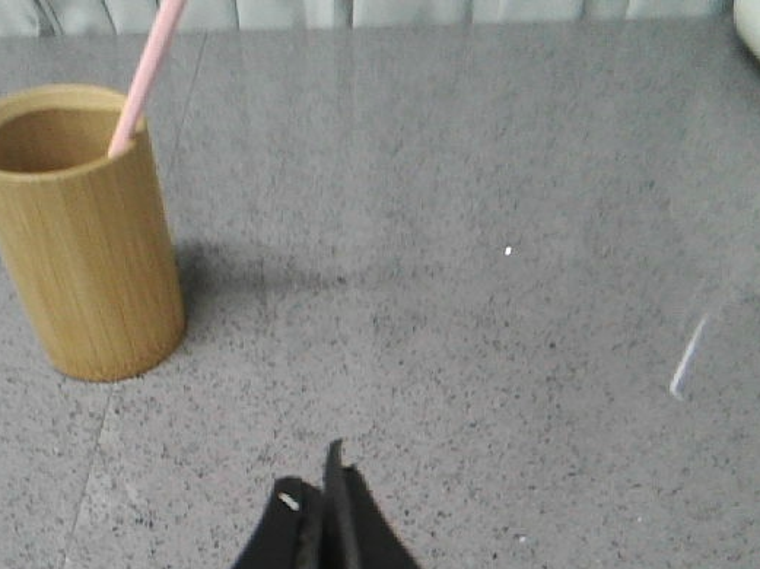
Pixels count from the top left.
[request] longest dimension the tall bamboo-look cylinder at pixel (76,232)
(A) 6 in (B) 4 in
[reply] A
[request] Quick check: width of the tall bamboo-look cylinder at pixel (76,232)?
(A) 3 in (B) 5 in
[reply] A
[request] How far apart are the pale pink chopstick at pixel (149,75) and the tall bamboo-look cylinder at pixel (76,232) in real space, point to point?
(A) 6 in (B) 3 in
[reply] B
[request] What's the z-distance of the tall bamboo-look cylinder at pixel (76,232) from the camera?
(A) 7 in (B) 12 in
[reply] B
